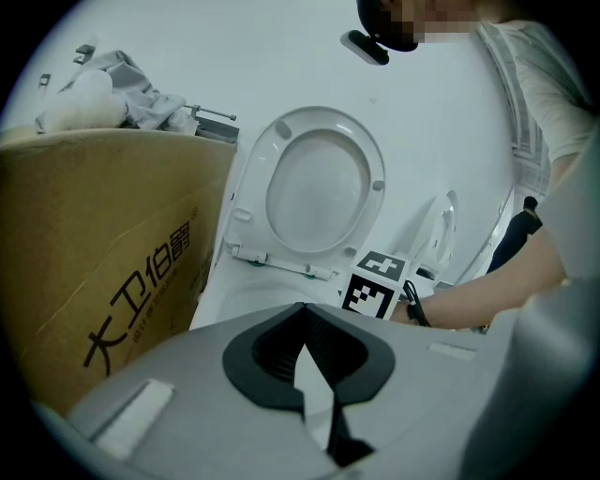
Please estimate how far pixel (247,336) lies from pixel (372,221).
[1] 377 mm
[2] 585 mm
[3] 907 mm
[4] 243 mm
[1] 377 mm
In terms of distance from the camera, does pixel (372,221) exceed pixel (410,172)?
[1] Yes
[2] No
[2] No
From the camera, how far is pixel (413,141)?
[1] 306 mm
[2] 688 mm
[3] 459 mm
[4] 204 mm
[3] 459 mm
depth check: pixel (247,336) beyond pixel (256,202)?
[1] Yes
[2] No
[2] No
Can you see whether pixel (284,173) or pixel (199,237) is farther from the camera?
[1] pixel (284,173)
[2] pixel (199,237)
[2] pixel (199,237)
Estimate the real-world distance between pixel (284,173) and pixel (410,172).
[1] 364 mm
[2] 619 mm
[2] 619 mm
If I drew a straight line from pixel (413,141) to pixel (199,237), how long would it be?
[1] 1855 mm
[2] 918 mm
[2] 918 mm
